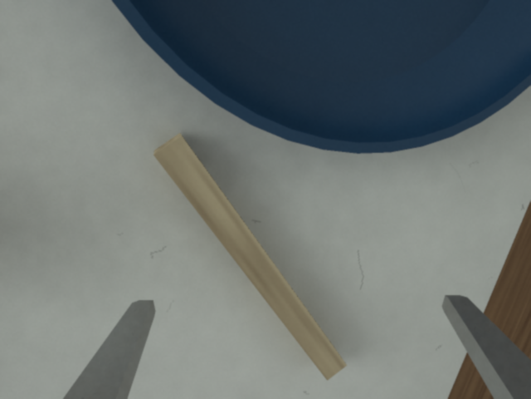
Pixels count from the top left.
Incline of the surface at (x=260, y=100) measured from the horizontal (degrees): 45
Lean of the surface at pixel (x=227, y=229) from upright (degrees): 90
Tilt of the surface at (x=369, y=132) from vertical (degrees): 31
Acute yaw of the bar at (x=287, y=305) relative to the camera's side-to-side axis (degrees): 57
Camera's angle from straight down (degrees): 21
